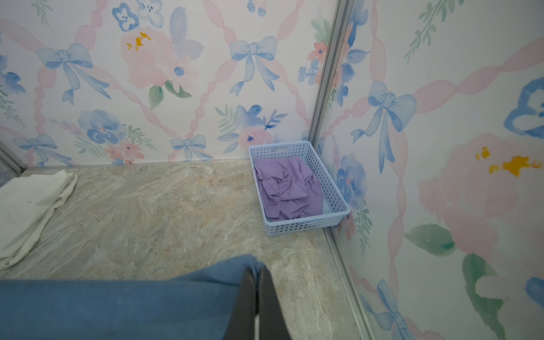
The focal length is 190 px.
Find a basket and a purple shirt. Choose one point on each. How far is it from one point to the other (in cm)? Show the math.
Basket: at (278, 150), depth ≈ 77.9 cm
Purple shirt: at (289, 186), depth ≈ 69.3 cm
Offset across the image ≈ 13.3 cm
Depth offset = 77.9 - 69.3 = 8.6 cm
Straight-line distance = sqrt(offset across the image^2 + depth offset^2) = sqrt(13.3^2 + 8.6^2) = 15.8 cm
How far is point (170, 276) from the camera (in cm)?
49.6
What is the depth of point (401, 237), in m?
0.37
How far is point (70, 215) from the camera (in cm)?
61.3
